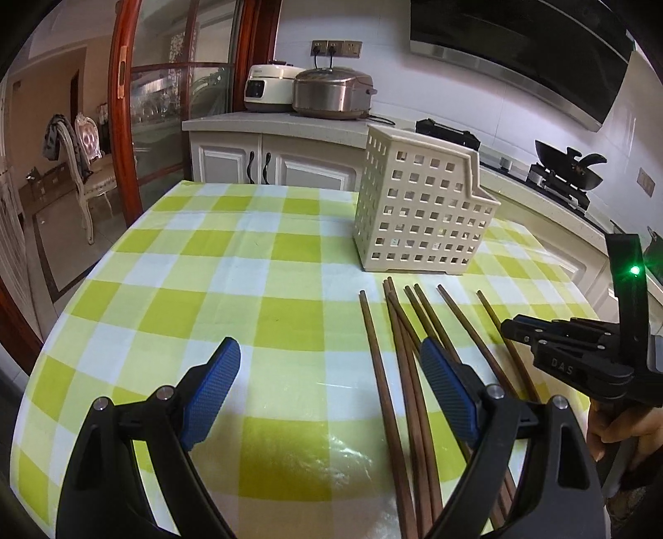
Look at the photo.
1. Report the depth value at point (x=189, y=251). Answer in inches.
10.7
2. What is the depth value of the cream perforated basket @ (x=422, y=207) in inches?
9.1
3. Distance of the kitchen counter @ (x=289, y=124) from camera < 9.8 inches?
No
4. So how far away from us is the green-and-white checked tablecloth @ (x=206, y=270) in this picture in inches?
9.8
5. Point (x=491, y=99): more than 52 inches from the lens or not?
No
